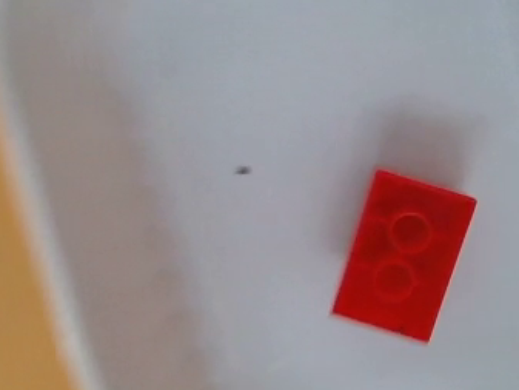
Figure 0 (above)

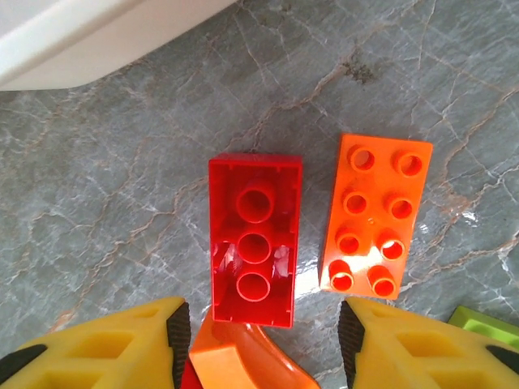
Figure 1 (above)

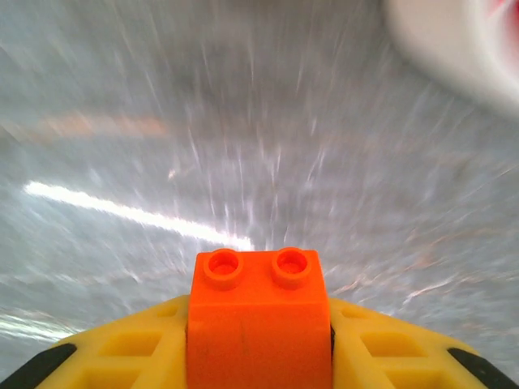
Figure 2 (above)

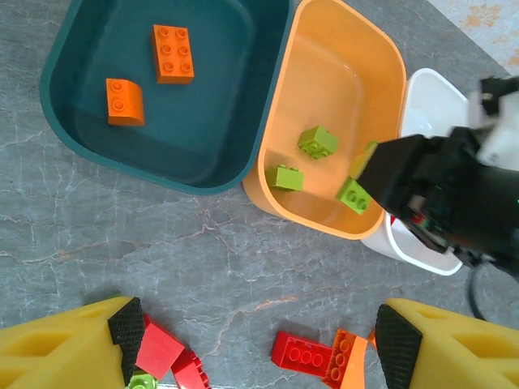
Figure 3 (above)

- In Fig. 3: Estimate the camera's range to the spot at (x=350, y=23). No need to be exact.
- 359 millimetres
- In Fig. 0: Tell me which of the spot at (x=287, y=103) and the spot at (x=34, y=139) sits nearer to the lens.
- The spot at (x=34, y=139)
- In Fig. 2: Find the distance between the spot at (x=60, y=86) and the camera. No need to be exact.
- 139 millimetres
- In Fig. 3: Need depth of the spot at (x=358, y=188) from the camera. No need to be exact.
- 290 millimetres
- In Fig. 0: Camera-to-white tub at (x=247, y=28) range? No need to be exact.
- 203 millimetres
